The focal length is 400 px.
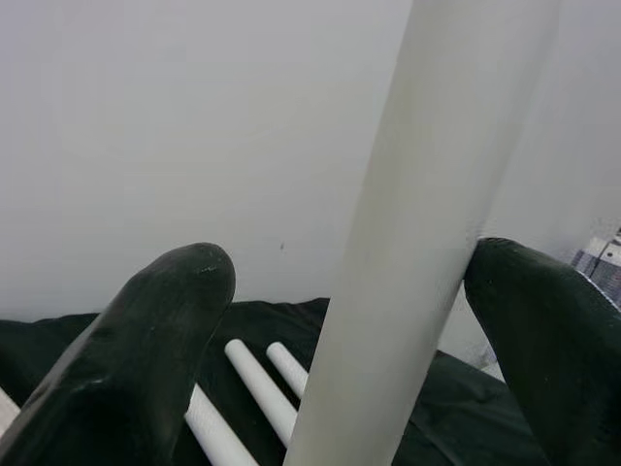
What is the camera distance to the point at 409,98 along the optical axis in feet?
0.28

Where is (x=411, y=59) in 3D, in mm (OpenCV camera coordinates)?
(20, -36, 85)

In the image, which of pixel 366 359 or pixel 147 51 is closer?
pixel 366 359

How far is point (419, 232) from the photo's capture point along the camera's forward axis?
0.279 feet

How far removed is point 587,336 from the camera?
62 millimetres

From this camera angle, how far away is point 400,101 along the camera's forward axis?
3.42 inches

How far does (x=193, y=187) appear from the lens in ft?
1.75

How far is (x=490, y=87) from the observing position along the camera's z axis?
80 mm

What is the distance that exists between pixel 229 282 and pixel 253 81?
1.587 ft

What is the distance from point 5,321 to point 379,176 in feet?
1.73

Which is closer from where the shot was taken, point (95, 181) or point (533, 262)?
point (533, 262)

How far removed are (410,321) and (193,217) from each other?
503 millimetres

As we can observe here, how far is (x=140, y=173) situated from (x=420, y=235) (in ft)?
1.54

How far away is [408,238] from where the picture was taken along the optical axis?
0.09 metres

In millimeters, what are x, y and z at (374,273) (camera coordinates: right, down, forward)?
(13, 10, 89)

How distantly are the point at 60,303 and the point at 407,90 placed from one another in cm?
52.8

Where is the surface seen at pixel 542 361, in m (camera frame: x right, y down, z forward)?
(0.040, 0.024, 0.070)

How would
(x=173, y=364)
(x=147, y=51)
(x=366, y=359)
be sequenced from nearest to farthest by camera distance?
1. (x=173, y=364)
2. (x=366, y=359)
3. (x=147, y=51)

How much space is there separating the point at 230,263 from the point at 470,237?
5.6 cm

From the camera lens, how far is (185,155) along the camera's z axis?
20.12 inches

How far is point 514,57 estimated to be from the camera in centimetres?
7.9

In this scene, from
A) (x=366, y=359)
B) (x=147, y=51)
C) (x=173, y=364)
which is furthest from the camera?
(x=147, y=51)

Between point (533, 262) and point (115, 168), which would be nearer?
point (533, 262)
